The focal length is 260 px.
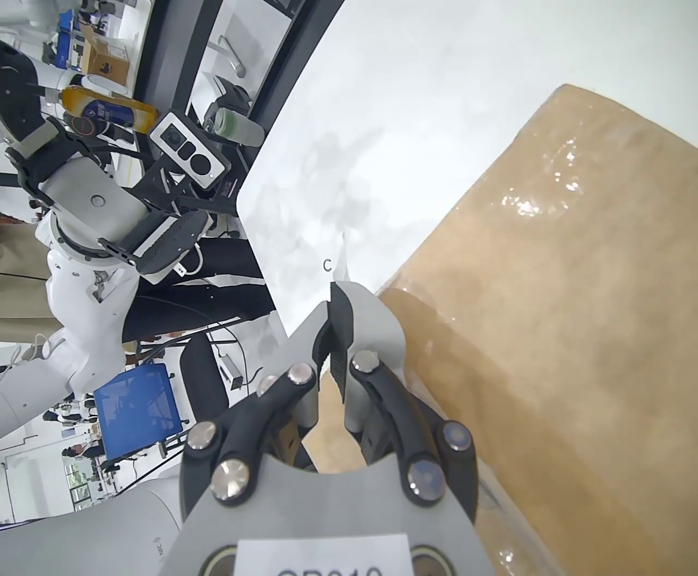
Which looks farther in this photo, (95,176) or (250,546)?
(95,176)

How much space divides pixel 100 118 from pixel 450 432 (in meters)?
0.834

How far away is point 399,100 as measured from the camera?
0.297 m

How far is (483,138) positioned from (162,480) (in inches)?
29.39

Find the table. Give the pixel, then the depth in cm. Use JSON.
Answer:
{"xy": [408, 108], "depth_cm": 29.1}

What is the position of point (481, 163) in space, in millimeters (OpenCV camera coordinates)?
(138, -123, 248)

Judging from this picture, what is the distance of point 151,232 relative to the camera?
18.1cm

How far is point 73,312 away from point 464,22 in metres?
0.552

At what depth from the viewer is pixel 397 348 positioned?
90 mm

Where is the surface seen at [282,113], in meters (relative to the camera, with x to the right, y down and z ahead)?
(-0.098, -0.290, 0.418)

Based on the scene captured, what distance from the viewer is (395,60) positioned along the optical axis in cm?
29.4

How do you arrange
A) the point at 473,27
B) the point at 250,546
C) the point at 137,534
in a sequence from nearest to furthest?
the point at 250,546, the point at 473,27, the point at 137,534

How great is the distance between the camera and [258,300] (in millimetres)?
1097

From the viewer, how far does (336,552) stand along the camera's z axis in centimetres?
4.6

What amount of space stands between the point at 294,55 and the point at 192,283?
79.3cm

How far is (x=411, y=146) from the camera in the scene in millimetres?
294

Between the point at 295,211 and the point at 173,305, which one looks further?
the point at 173,305

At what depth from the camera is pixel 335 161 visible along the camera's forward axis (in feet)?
1.211
